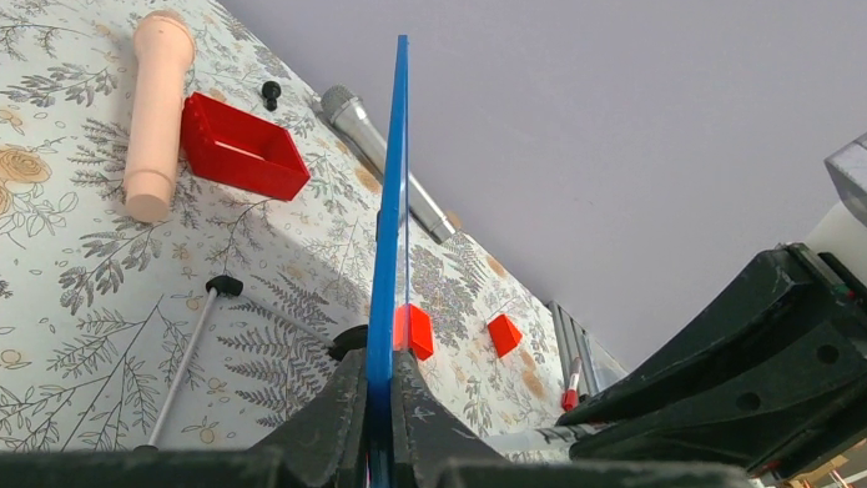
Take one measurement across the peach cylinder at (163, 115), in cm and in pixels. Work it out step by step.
Real span ≈ 3.3 cm
Opposite edges: (132, 114), (180, 117)
Span in the image = √((180 - 132)² + (117 - 114)²) = 48 px
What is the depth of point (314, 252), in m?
0.463
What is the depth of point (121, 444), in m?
0.246
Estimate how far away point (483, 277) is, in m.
0.704
